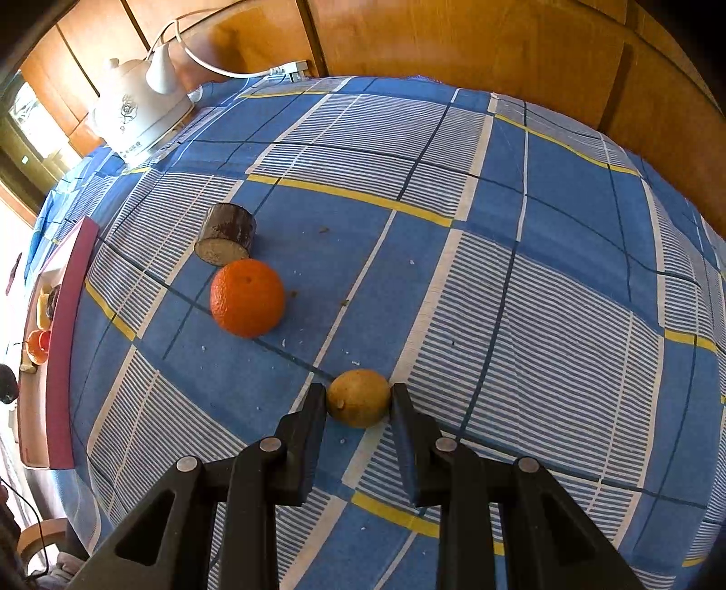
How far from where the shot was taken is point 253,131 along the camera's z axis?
0.743 ft

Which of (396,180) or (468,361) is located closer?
(468,361)

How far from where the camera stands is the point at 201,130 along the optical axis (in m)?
0.25

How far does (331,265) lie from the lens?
15.4 cm

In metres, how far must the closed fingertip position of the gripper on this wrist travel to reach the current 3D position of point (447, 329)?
0.05

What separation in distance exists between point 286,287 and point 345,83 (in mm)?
276

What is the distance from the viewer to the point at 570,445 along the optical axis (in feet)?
0.32

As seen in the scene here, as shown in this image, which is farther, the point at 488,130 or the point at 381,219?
the point at 488,130

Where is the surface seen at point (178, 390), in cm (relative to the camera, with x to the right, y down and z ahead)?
(-10.7, 4.4, 13.9)

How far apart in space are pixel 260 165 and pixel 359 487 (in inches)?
9.38

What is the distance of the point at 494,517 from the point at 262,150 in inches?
12.27

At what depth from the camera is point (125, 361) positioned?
0.492 ft

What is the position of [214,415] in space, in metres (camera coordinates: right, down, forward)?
(-0.078, 0.053, 0.131)

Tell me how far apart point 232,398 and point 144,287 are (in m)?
0.13

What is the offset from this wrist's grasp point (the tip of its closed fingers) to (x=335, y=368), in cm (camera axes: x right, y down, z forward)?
(-1.2, -1.2, 0.4)

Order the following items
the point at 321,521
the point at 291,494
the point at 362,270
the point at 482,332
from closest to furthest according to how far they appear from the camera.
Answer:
1. the point at 291,494
2. the point at 321,521
3. the point at 482,332
4. the point at 362,270

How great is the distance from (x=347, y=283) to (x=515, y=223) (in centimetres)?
11.1

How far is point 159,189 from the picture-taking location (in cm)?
21.9

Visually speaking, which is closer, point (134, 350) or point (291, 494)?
point (291, 494)

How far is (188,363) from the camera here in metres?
0.14

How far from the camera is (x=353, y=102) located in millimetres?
221

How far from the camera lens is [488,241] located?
14.5 centimetres

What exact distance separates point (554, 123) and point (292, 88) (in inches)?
12.31

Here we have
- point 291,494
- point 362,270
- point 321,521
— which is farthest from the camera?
point 362,270

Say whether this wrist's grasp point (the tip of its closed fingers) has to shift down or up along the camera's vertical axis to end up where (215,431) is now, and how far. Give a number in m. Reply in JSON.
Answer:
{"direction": "down", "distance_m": 0.025}

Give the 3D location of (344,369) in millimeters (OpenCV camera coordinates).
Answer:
(-6, 25, 132)

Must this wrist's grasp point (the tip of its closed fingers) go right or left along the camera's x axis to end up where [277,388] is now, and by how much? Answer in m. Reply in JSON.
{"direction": "left", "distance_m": 0.041}
